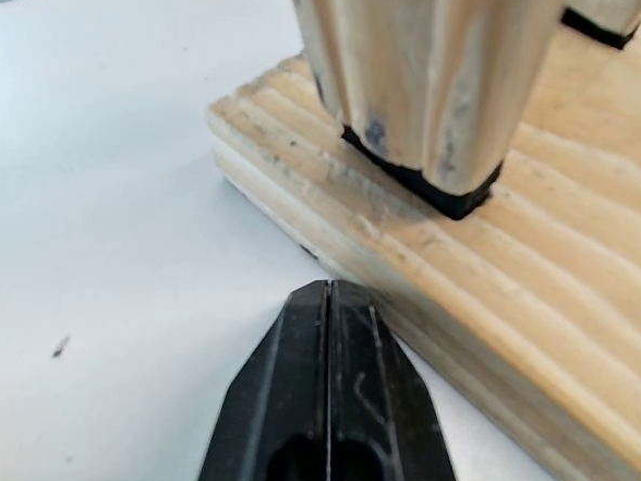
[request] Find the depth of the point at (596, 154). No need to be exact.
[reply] 3 inches
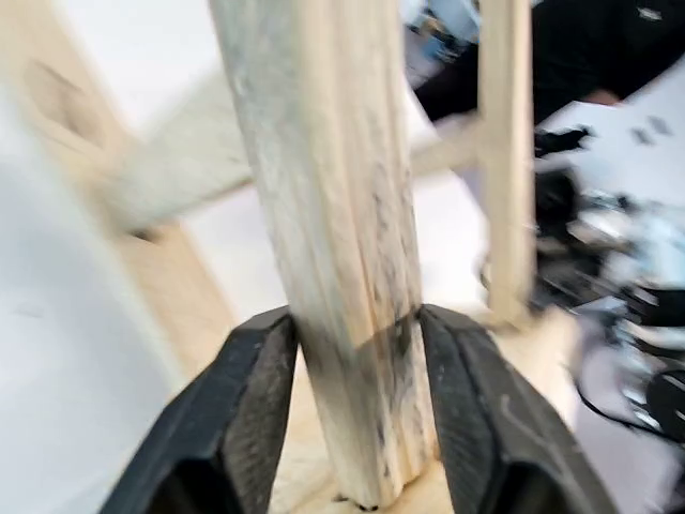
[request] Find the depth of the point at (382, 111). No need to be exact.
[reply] 3 inches
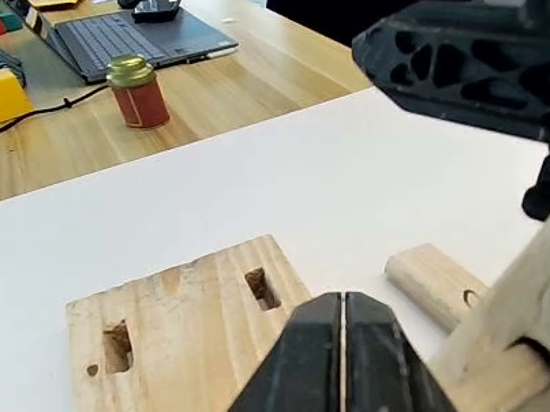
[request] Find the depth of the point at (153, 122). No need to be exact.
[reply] 22 inches
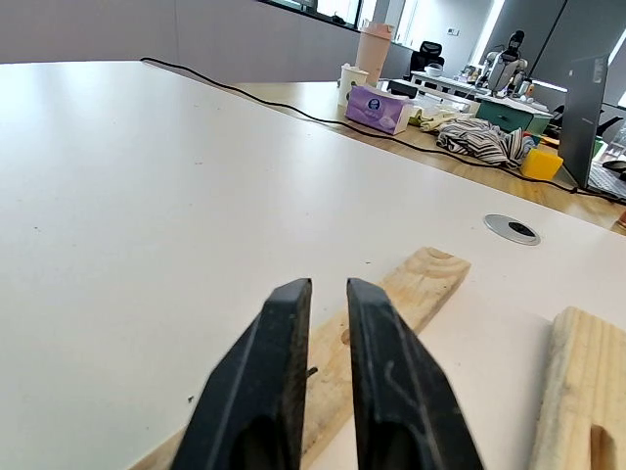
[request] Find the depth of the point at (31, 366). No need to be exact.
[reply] 5 inches
